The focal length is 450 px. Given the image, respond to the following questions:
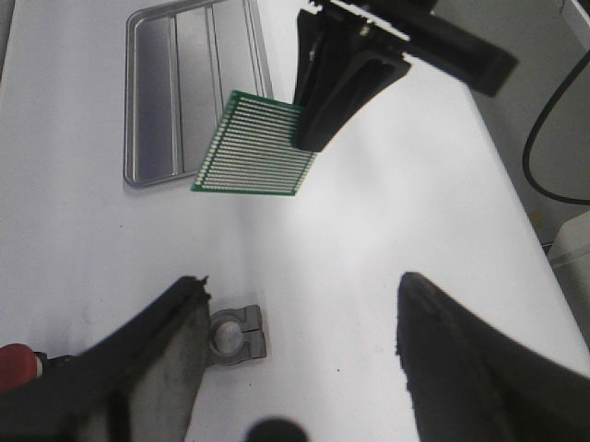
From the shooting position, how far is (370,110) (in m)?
0.418

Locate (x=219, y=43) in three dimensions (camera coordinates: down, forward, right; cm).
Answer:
(-17.0, 49.0, -8.2)

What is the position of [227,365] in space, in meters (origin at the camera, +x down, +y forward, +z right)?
(0.121, 0.334, -0.050)

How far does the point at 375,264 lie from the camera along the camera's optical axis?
1.161ft

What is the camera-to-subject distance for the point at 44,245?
419mm

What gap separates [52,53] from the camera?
53.4 centimetres

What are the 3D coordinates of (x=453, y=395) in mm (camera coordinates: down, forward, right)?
(37, 87, 30)

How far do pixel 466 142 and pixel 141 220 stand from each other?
0.963 feet

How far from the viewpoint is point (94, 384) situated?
0.228 ft

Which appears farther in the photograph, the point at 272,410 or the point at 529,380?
the point at 272,410

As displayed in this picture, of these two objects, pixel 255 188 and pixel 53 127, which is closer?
pixel 255 188

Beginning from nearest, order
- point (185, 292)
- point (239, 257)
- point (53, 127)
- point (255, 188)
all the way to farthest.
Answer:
point (185, 292), point (255, 188), point (239, 257), point (53, 127)

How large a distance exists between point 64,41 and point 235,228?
0.341m

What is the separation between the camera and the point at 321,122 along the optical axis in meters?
0.252

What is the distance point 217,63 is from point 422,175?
0.247 m

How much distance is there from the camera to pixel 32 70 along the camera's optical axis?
527 millimetres

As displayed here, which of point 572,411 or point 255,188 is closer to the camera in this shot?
point 572,411

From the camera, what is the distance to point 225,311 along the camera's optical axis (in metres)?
0.351

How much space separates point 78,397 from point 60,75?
53.4cm

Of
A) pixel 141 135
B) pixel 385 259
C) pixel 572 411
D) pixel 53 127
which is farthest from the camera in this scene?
pixel 53 127

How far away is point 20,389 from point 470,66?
0.197 m

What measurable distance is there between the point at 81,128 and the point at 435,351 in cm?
46.8

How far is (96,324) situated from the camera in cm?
37.6
